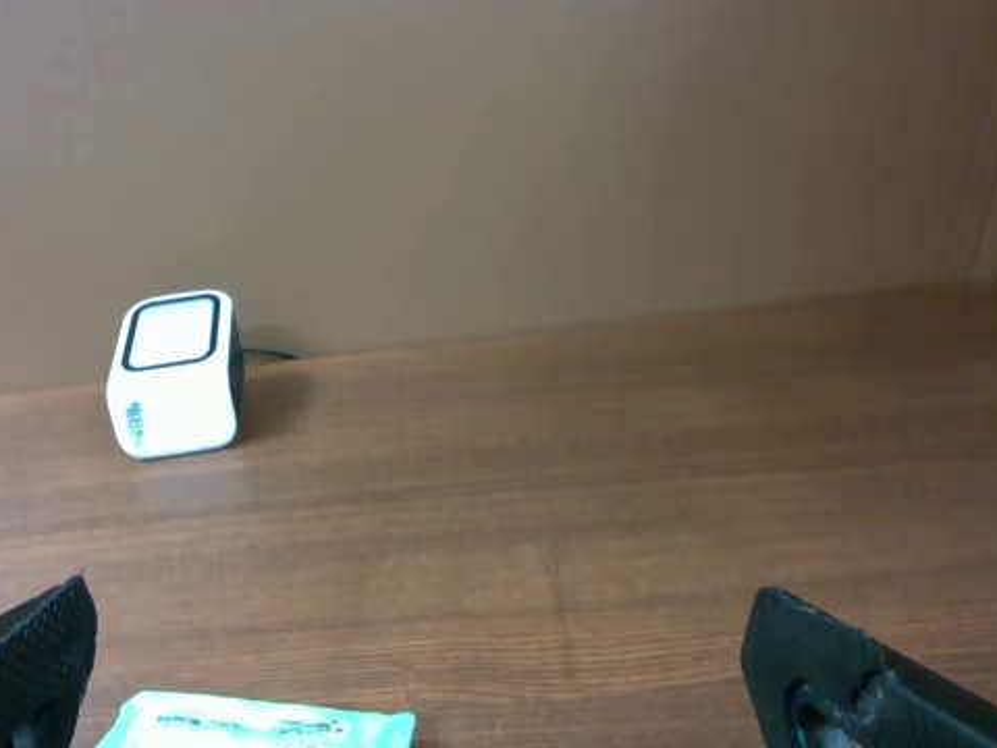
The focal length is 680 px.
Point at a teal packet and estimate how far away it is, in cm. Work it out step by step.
Pixel: (165, 717)
Edges: (117, 719), (414, 719)
Size in the image = 414 − 117 = 297 px
Real size ≈ 12.1 cm
Distance = focal length × real size ÷ size in the image = 680 × 12.1 ÷ 297 = 27.7 cm
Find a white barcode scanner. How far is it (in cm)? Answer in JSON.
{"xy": [179, 362], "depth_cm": 49.4}
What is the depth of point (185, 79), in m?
0.529
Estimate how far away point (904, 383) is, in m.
0.478
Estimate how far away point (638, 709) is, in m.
0.276
